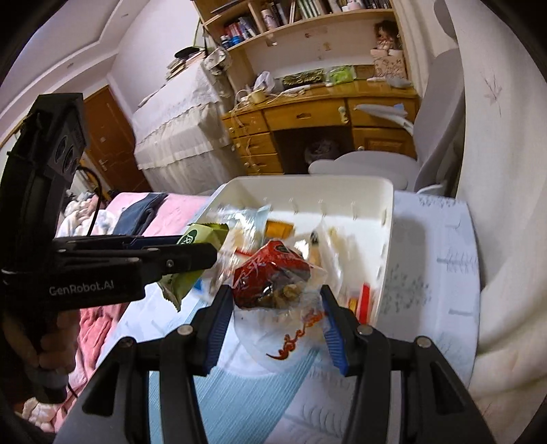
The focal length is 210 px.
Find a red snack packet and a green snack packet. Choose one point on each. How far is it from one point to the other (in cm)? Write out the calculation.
Red snack packet: at (272, 279), depth ≈ 12.9 cm
Green snack packet: at (175, 286), depth ≈ 13.2 cm
Offset across the image ≈ 6.8 cm
Depth offset = 13.2 − 12.9 = 0.3 cm
Total distance = √(offset across the image² + depth offset²) = √(6.8² + 0.3²) = 6.8 cm
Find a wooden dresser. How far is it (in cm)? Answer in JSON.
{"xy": [272, 133], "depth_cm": 118.5}
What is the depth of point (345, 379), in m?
0.198
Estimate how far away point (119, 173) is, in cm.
260.1
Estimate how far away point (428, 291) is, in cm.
22.7
